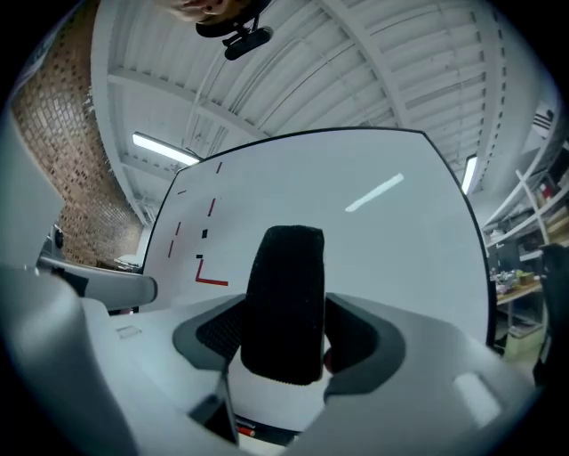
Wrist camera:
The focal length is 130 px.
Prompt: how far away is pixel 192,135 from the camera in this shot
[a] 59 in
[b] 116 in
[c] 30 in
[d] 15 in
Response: a

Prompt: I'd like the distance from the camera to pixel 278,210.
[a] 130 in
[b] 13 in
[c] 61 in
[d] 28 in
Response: b

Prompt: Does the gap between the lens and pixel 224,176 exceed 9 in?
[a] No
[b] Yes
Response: b

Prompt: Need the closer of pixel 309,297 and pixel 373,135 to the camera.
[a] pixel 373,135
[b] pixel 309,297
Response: b

